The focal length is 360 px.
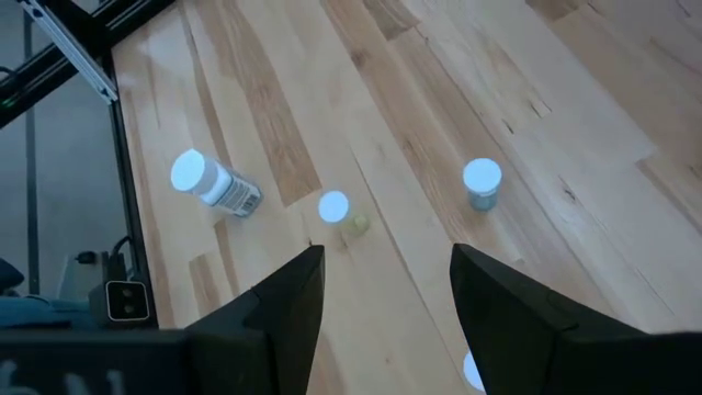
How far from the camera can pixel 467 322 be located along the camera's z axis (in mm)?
92

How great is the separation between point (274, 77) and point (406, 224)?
24.9 centimetres

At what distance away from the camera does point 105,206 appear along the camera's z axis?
0.467 m

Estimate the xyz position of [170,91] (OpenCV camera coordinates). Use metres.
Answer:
(-0.258, -0.151, 0.493)

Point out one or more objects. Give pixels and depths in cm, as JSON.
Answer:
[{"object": "yellow-green bottle", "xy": [336, 211], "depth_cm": 28.8}, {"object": "blue bottle", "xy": [480, 182], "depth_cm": 25.5}]

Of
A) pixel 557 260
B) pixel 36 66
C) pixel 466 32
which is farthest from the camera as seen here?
pixel 36 66

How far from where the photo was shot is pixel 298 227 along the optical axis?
365mm

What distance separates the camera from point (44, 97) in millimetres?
612

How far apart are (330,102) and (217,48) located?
0.688 feet

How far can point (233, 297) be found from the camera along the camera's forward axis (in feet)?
1.209

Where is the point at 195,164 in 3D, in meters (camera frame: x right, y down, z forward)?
(-0.145, -0.033, 0.322)

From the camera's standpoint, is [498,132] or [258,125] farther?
[258,125]

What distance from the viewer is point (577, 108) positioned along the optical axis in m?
0.306

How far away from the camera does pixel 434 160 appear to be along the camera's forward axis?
0.337 meters

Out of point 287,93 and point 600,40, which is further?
point 287,93

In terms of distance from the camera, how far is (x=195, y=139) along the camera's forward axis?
17.71 inches

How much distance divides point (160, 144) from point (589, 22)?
1.650ft

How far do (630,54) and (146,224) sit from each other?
0.536 meters
